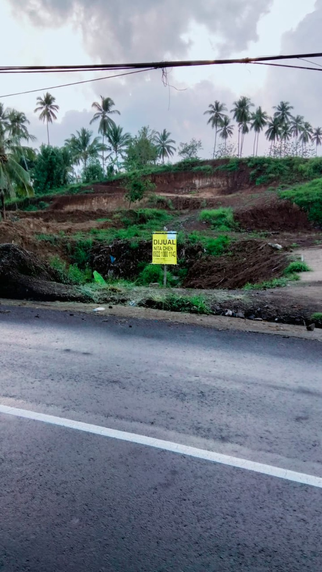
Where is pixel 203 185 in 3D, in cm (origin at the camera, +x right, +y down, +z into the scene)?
(505, -1192, 4797)

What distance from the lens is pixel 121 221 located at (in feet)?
104

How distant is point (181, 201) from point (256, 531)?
37.6 meters

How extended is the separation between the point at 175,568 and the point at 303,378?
3290 millimetres

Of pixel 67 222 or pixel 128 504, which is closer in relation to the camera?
pixel 128 504

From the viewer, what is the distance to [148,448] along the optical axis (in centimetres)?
340

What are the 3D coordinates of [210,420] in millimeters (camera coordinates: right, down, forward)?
(474, 1303, 3926)

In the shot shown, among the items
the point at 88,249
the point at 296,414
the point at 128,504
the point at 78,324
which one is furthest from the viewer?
the point at 88,249

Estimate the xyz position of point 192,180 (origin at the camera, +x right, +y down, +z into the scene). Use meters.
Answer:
(3.81, -12.76, 48.97)

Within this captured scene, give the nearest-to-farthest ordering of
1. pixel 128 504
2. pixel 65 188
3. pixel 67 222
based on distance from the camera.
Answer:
pixel 128 504
pixel 67 222
pixel 65 188

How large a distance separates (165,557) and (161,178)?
49.6 metres

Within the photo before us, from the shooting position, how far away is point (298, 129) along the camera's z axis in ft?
243

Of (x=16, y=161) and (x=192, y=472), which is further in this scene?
(x=16, y=161)

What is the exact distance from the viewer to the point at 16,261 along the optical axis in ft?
35.1

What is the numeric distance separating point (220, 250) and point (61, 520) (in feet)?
62.5

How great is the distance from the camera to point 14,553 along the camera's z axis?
2.34m

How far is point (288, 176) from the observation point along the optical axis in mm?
39219

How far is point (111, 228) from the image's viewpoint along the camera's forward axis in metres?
29.8

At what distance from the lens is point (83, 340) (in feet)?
21.4

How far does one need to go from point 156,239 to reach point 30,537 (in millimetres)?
8865

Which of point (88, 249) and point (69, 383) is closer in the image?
point (69, 383)

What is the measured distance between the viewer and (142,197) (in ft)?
113

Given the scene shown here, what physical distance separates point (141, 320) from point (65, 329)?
59.1 inches
